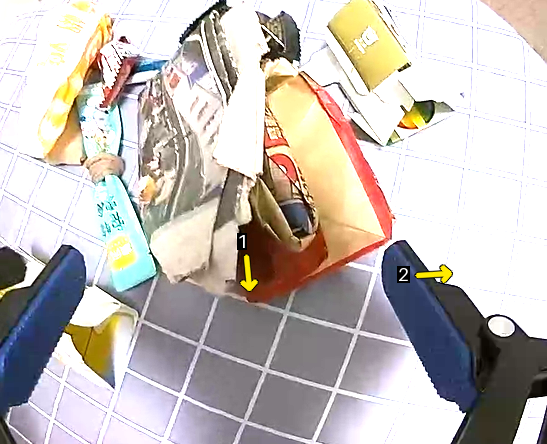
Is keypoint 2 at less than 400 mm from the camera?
Yes.

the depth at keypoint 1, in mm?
196 mm.

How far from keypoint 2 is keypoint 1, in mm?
104 mm.

